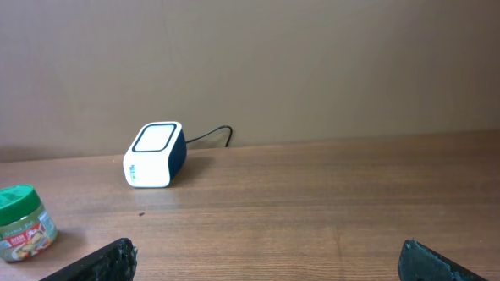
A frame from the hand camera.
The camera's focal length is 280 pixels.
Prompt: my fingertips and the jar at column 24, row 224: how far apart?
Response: The fingertips are 41.0 cm from the jar at column 24, row 224.

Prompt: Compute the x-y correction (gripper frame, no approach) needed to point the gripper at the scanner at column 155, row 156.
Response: To center the scanner at column 155, row 156 on the tool axis, the gripper moves 20.3 cm left and 14.0 cm down.

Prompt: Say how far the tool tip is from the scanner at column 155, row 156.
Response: That's about 44.4 cm.

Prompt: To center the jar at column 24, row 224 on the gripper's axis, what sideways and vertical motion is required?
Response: In the gripper's own frame, pointing the fingers straight at the jar at column 24, row 224 calls for a shift of 31.5 cm left and 16.1 cm down.

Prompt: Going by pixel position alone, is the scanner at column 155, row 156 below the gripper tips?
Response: No.

